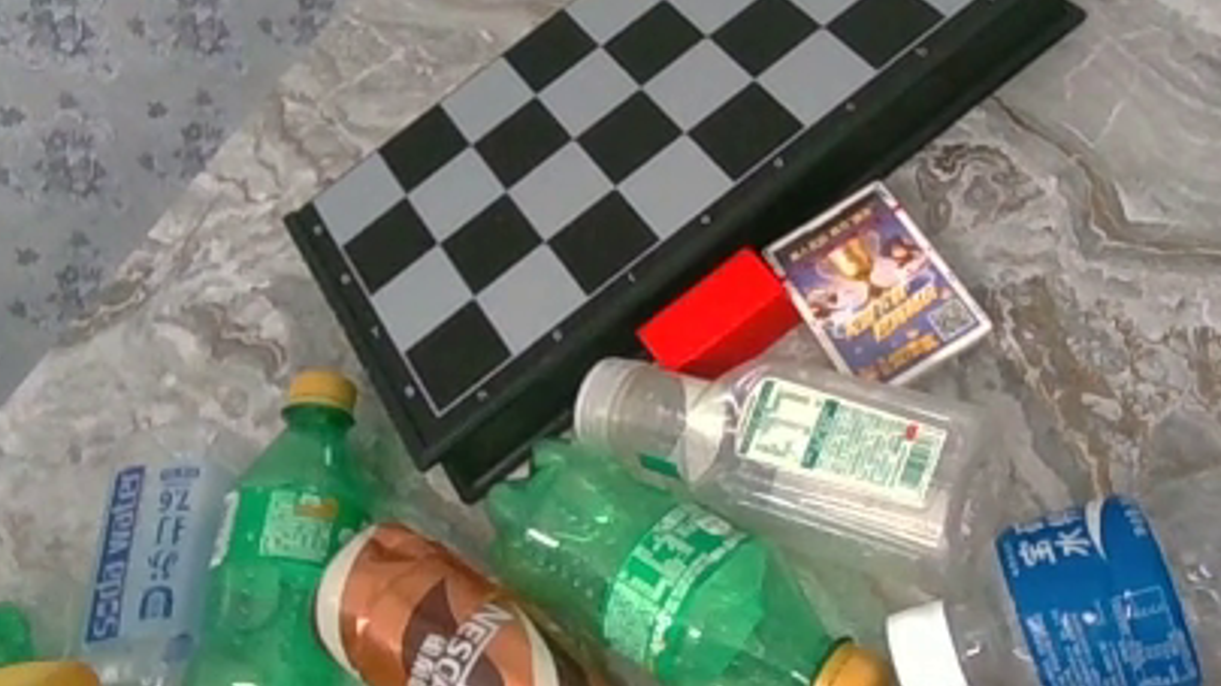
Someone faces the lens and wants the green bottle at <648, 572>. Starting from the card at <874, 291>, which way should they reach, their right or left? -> Right.
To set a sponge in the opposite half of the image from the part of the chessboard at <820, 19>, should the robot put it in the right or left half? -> Left.
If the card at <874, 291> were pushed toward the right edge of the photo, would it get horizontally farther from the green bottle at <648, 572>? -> Yes.
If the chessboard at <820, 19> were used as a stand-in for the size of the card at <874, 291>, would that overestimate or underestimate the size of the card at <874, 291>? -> Overestimate.
